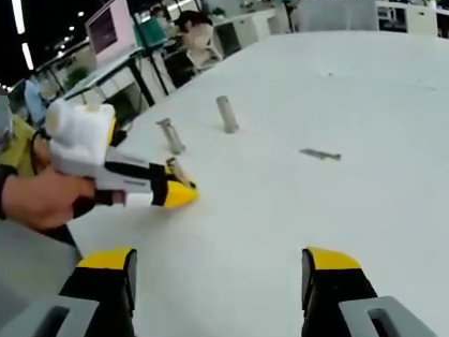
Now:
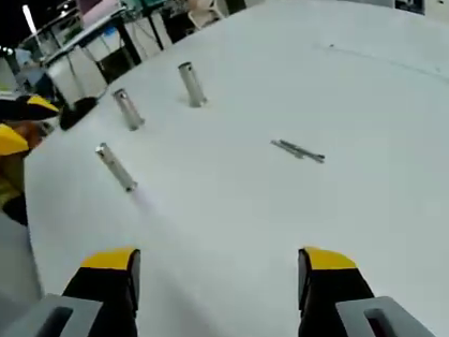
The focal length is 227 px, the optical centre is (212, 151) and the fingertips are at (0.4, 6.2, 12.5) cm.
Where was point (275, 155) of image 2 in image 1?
[303, 163]
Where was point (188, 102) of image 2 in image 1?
[223, 129]
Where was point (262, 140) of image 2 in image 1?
[292, 151]
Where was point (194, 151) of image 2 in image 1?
[240, 165]
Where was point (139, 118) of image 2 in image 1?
[181, 145]
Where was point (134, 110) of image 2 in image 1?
[177, 137]
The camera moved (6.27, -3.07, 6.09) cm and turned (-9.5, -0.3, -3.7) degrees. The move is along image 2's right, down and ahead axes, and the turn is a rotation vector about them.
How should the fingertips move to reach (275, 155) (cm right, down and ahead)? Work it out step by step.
In image 1: (303, 163)
Lens distortion: too large to triangulate
Depth ≈ 21.7 cm
Right of the camera ≈ 6.2 cm
Down from the camera ≈ 0.4 cm
Offset = (right, down, depth) − fingertips = (6.2, 0.4, 21.7) − (0.4, 6.2, 12.5) = (5.8, -5.8, 9.2) cm
Would closing now pinch that exact spot? no
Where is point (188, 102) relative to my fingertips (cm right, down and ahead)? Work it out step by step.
In image 1: (223, 129)
Lens distortion: small
Without the rotation = (223, 129) rotated by (9.5, 0.3, 3.7) degrees = (227, 91)
Parallax in x = 227 − 188 = 39 px
Pixels from centre = 227 − 212 = 15 px
Depth = (focal length × move right − pixels from centre × move ahead) / parallax = (227 × 6.27 − 15 × 6.09) / 39 = (1423.29 − 91.35) / 39 = 1331.94 / 39 = 34.2 cm
Right of the camera ≈ -3.7 cm
Down from the camera ≈ -7.5 cm
Offset = (right, down, depth) − fingertips = (-3.7, -7.5, 34.2) − (0.4, 6.2, 12.5) = (-4.1, -13.7, 21.7) cm
Would closing now pinch that exact spot? no
